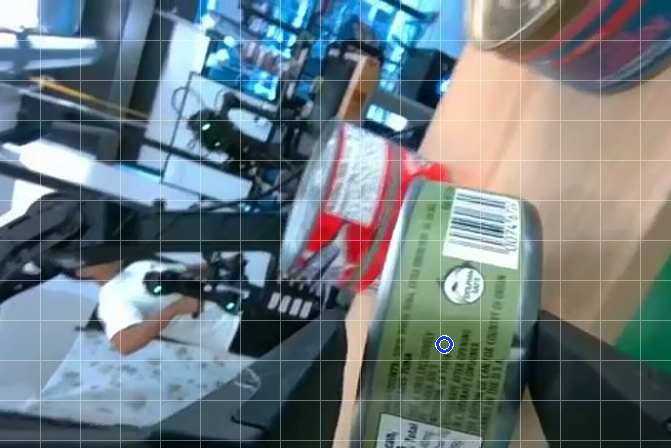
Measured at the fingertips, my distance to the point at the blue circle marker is 12 millimetres.
